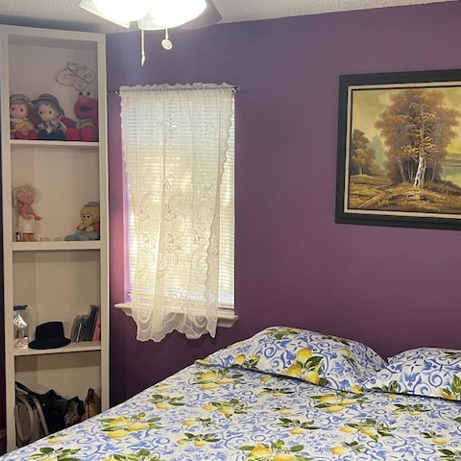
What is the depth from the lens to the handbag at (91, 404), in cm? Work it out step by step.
Opposite edges: (90, 387), (87, 419)
Real size across the view: about 17.5 cm
Size in the image = sqrt((90 - 87)^2 + (419 - 387)^2) = 32 px
Focal length: about 620 px
Distance from the camera = focal length * real size / size in the image = 620 * 17.5 / 32 = 339.1 cm
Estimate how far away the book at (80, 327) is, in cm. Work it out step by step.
Opposite edges: (80, 315), (79, 342)
Real size across the view: about 14.6 cm
Size in the image = sqrt((80 - 79)^2 + (342 - 315)^2) = 27 px
Distance from the camera = focal length * real size / size in the image = 620 * 14.6 / 27 = 335.3 cm
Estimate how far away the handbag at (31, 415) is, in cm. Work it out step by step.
Opposite edges: (15, 383), (20, 446)
Real size across the view: about 33.5 cm
Size in the image = sqrt((20 - 15)^2 + (446 - 383)^2) = 63 px
Distance from the camera = focal length * real size / size in the image = 620 * 33.5 / 63 = 329.7 cm
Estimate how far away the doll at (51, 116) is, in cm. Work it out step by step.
Opposite edges: (47, 93), (52, 140)
Real size across the view: about 25.2 cm
Size in the image = sqrt((52 - 47)^2 + (140 - 93)^2) = 47 px
Distance from the camera = focal length * real size / size in the image = 620 * 25.2 / 47 = 332.4 cm
